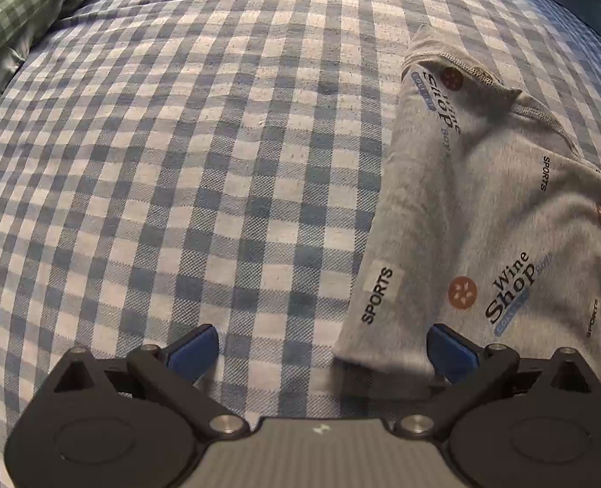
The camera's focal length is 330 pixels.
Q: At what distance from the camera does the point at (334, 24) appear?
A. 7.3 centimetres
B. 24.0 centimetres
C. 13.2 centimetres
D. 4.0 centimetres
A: B
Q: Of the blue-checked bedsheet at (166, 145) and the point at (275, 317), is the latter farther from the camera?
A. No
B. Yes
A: A
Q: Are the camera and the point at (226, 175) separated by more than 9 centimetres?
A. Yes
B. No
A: A
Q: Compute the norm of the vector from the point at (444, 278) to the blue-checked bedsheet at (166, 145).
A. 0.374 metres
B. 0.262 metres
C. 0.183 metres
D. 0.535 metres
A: C
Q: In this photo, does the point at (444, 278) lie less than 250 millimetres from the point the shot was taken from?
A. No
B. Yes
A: B
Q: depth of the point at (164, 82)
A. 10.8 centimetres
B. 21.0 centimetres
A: B
